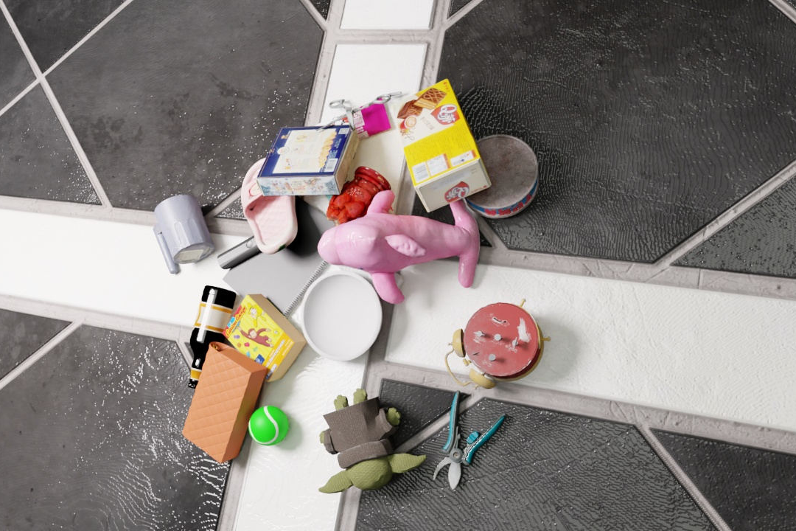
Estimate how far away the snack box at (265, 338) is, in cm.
116.5
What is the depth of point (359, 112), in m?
1.193
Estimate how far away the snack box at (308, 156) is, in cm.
116.8
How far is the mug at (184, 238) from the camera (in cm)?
126.7
